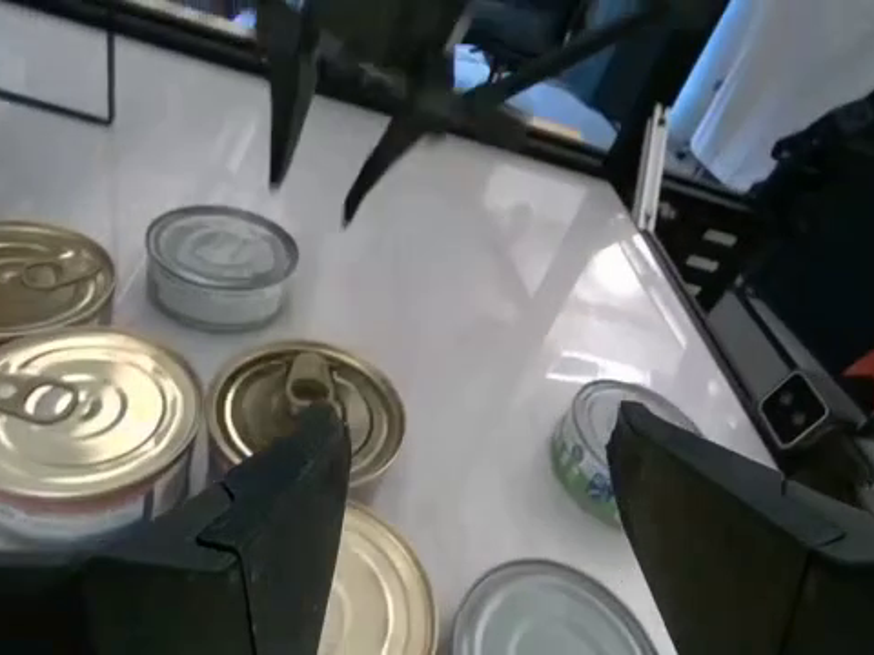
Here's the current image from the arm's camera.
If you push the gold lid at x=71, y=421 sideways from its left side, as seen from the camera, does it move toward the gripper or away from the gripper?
toward the gripper

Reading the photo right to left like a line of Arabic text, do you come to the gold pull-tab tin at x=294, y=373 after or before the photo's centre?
after

